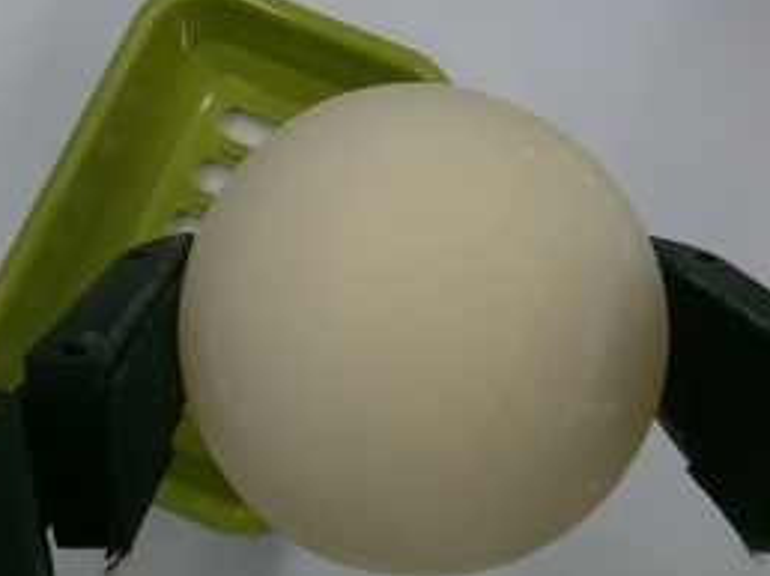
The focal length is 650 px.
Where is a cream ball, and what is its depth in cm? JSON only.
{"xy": [422, 305], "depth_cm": 7.6}
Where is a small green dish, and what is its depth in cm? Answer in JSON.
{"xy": [231, 55], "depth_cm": 19.4}
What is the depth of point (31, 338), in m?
0.163
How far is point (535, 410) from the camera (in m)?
0.076
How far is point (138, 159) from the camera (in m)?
0.186
